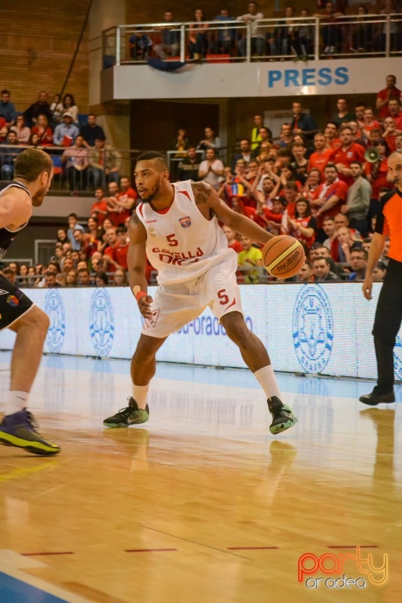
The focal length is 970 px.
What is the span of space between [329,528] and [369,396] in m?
5.26

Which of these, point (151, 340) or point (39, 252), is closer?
point (151, 340)

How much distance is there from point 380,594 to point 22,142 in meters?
23.3

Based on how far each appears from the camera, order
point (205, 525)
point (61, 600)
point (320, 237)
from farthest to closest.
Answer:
point (320, 237)
point (205, 525)
point (61, 600)

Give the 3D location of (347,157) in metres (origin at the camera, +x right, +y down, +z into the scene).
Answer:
(2.52, -2.48, 16.78)

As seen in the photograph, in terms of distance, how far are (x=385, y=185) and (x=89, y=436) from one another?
10448mm

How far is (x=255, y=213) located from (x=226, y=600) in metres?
14.7

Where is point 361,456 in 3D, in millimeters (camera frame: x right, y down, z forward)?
(1017, 985, 6168)

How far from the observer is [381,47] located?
875 inches

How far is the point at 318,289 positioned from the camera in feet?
42.5

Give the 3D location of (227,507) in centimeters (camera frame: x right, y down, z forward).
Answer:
(12, 95, 450)

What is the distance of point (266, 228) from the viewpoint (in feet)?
56.6

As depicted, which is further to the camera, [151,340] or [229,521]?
[151,340]

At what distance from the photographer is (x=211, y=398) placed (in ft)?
33.1

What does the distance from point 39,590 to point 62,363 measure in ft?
44.5

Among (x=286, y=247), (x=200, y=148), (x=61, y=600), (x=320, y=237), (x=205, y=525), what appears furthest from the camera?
(x=200, y=148)

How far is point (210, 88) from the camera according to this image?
2480 centimetres

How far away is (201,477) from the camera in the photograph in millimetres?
5359

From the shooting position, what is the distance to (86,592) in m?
3.05

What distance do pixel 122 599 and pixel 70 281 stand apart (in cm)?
1649

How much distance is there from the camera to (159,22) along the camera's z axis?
96.4 feet

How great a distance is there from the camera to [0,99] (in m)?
27.4

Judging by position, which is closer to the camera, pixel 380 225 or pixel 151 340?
pixel 151 340
